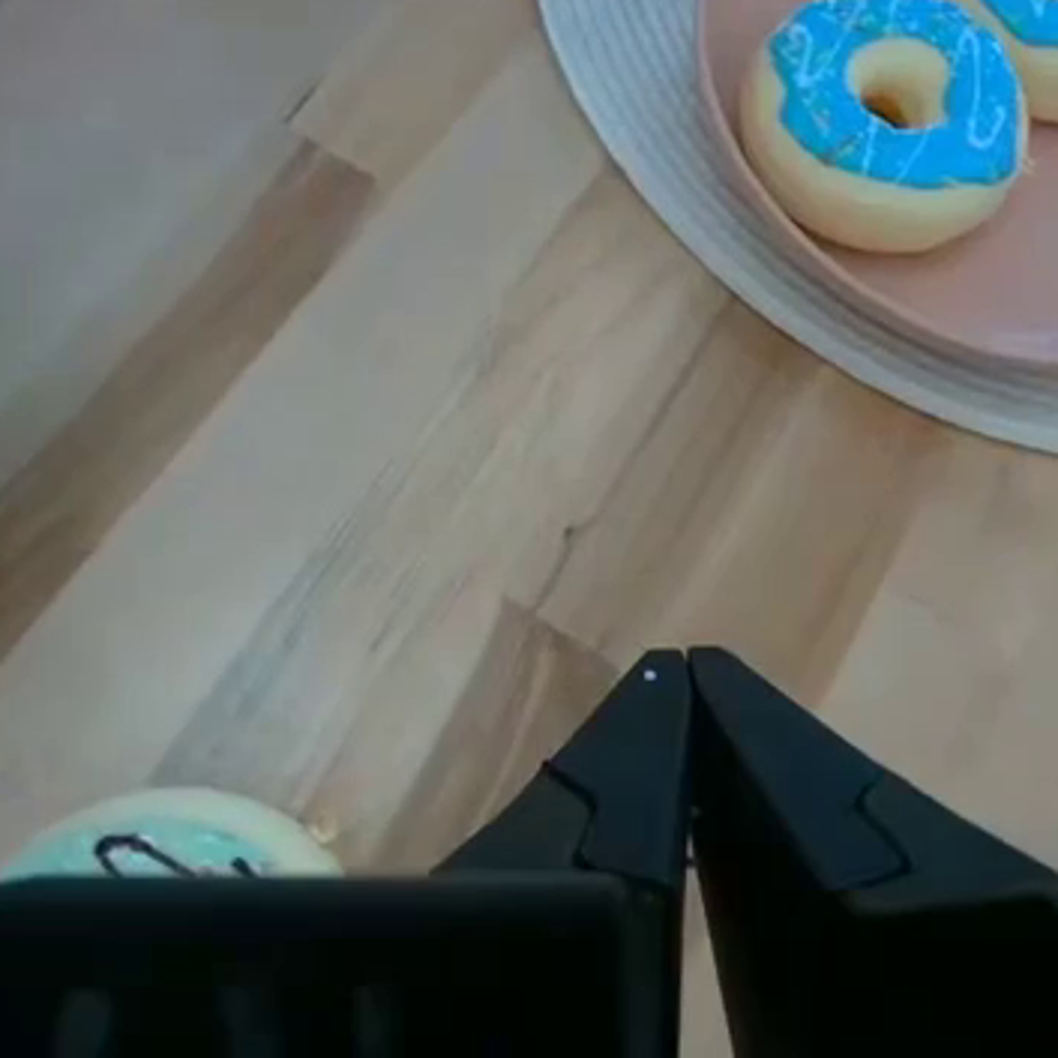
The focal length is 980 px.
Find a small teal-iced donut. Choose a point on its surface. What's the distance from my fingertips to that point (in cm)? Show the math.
Where the fingertips would meet: pixel (693, 697), depth ≈ 11.0 cm
Small teal-iced donut: pixel (879, 112), depth ≈ 28.2 cm
Forward = object depth − fingertip depth = 28.2 − 11.0 = 17.2 cm
Right of the fingertips ≈ 7.0 cm
Down from the fingertips ≈ -14.0 cm
Distance = √(forward² + right² + down²) = √(17.2² + 7.0² + (-14.0)²) = 23.3 cm
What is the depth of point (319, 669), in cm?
23.4
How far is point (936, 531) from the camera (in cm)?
27.2
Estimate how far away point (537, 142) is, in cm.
29.1
